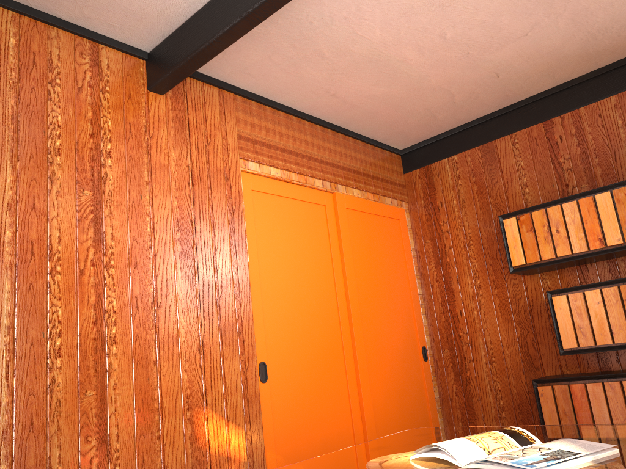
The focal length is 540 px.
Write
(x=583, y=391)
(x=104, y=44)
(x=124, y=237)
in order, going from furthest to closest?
(x=583, y=391) → (x=104, y=44) → (x=124, y=237)

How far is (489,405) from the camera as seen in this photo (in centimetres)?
380

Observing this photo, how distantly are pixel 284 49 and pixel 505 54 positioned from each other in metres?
1.33

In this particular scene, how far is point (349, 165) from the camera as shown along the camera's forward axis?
12.9 feet

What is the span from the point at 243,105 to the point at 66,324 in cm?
167

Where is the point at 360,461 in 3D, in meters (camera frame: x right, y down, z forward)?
(0.14, 0.65, 1.56)

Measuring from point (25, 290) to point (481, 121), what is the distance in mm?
3237

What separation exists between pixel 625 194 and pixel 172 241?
2.50 meters

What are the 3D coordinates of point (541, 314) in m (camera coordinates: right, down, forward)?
(1.53, 0.53, 3.62)

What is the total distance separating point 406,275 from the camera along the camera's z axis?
4.17 meters

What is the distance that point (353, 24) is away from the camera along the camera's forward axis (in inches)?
109

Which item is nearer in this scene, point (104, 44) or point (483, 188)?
point (104, 44)

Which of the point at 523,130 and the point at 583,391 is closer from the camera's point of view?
the point at 583,391

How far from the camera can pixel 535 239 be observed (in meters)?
3.39

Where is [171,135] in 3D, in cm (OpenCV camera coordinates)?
(-73, -51, 280)

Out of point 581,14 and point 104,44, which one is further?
point 581,14

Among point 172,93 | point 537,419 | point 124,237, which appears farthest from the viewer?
point 537,419

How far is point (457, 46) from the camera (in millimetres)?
3073

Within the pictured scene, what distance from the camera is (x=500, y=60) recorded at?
10.7 ft

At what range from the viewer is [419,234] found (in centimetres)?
432

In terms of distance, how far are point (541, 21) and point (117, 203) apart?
7.84 feet

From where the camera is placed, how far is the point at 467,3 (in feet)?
8.87

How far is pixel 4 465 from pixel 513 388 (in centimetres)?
305
